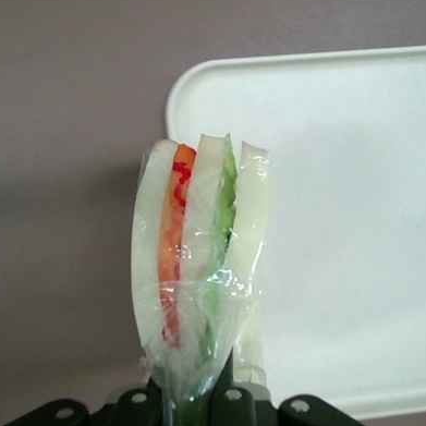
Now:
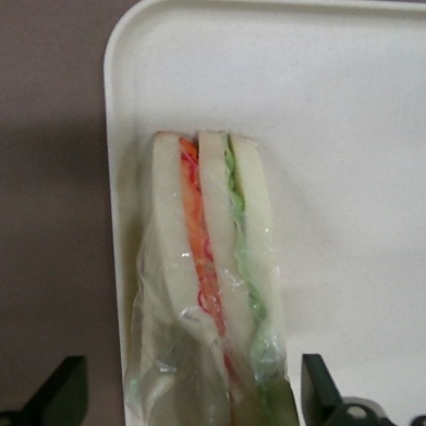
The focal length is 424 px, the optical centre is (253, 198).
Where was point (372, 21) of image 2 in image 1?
[349, 63]
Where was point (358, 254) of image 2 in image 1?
[361, 233]
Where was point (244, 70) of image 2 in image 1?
[263, 108]
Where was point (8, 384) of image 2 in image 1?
[109, 356]
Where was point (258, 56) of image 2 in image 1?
[272, 97]
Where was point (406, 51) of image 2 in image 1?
[377, 81]
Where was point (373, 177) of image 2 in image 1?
[364, 174]
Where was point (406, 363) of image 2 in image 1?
[409, 315]
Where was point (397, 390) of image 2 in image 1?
[404, 338]
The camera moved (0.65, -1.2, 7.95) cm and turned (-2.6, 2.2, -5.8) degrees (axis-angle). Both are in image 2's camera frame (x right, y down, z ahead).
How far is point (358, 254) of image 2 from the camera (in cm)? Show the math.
Same point in image 1: (361, 233)
Lens distortion: small
With the camera's turn undone = (361, 233) rotated by (2.6, -2.2, 5.8) degrees = (340, 223)
Disparity in y = 223 - 254 = -31 px
Pixels from centre = 223 - 198 = 25 px
Depth = (focal length * move down - pixels from centre * move ahead) / disparity = (424 * (-1.2) - 25 * 7.95) / (-31) = (-508.8 - 198.75) / (-31) = -707.55 / (-31) = 22.8 cm
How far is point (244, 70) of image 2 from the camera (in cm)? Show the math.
Same point in image 1: (263, 108)
Lens distortion: small
With the camera's turn undone = (263, 108) rotated by (2.6, -2.2, 5.8) degrees = (257, 88)
Disparity in y = 88 - 70 = 18 px
Pixels from centre = 88 - 198 = -110 px
Depth = (focal length * move down - pixels from centre * move ahead) / disparity = (424 * (-1.2) - (-110) * 7.95) / 18 = (-508.8 - (-874.5)) / 18 = 365.7 / 18 = 20.3 cm
